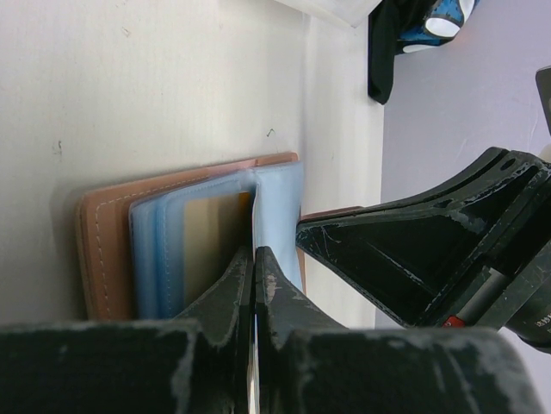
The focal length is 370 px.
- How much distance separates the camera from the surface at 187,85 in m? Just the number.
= 0.124
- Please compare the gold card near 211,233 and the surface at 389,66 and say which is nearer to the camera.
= gold card near 211,233
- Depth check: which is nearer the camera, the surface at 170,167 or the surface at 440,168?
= surface at 170,167
